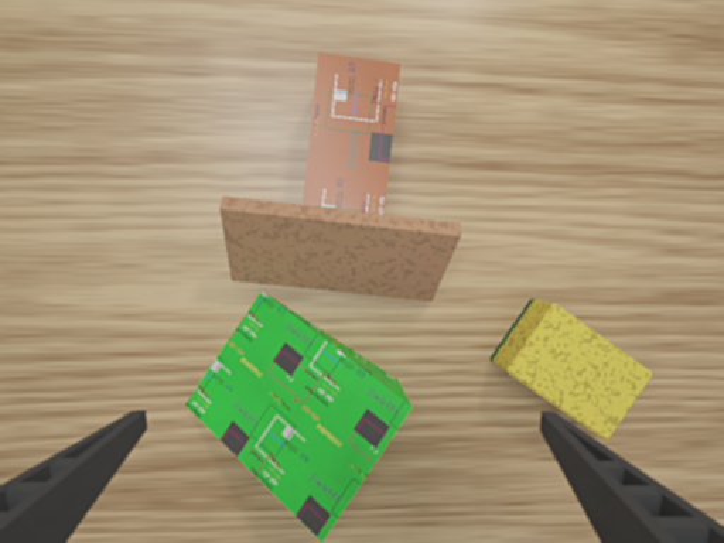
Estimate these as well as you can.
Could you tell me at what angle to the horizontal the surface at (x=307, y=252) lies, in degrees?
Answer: 51°
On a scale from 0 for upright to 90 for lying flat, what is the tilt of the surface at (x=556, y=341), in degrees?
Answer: 90°
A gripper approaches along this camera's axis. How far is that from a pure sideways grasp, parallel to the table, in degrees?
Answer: 85°
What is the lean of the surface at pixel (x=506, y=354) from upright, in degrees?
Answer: 0°
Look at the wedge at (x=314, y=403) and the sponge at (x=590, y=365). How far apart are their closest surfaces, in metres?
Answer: 0.071 meters
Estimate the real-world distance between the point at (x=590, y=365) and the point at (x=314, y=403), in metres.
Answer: 0.189 meters
